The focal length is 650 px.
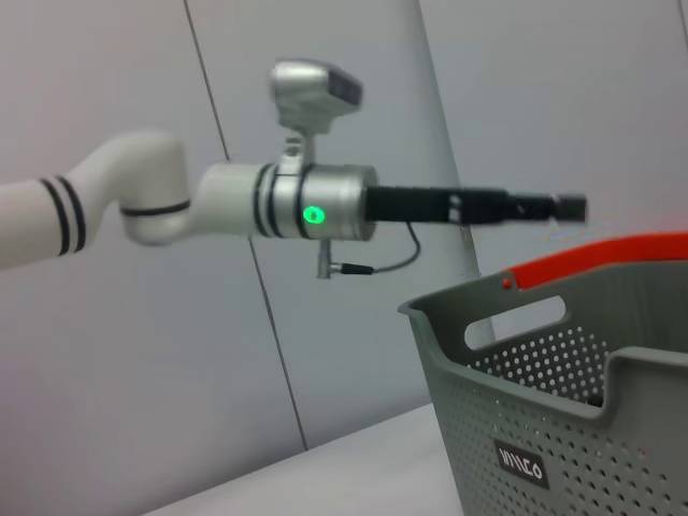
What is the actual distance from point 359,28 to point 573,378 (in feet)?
1.74

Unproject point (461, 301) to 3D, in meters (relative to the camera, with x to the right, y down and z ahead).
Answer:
(0.103, 0.039, 0.600)

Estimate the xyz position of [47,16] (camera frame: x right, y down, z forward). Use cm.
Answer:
(-35.1, -28.2, 76.1)

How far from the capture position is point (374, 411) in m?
0.90

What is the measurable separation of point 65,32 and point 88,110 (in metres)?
0.09

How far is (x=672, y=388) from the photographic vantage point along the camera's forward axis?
11.29 inches

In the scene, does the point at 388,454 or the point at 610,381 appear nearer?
the point at 610,381

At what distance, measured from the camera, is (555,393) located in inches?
24.71

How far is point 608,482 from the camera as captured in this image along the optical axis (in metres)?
0.34

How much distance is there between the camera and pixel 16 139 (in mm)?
757

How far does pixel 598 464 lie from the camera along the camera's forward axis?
13.73 inches

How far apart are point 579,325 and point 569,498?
28.0 centimetres

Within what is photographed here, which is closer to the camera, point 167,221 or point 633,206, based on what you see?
point 167,221

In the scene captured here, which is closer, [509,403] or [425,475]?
[509,403]

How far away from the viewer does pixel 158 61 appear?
801mm

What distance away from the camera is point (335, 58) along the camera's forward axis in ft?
2.85

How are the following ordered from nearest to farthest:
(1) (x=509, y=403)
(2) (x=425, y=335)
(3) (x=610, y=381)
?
(3) (x=610, y=381)
(1) (x=509, y=403)
(2) (x=425, y=335)

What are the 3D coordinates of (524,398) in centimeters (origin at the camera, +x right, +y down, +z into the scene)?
(10.1, 8.1, 38.1)

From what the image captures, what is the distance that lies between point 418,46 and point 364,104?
0.11m

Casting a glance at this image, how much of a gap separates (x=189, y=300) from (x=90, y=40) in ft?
1.08

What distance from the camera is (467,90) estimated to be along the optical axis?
84.1cm

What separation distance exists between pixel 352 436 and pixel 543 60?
50.6 centimetres

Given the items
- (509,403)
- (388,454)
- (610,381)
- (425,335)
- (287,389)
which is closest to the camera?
(610,381)
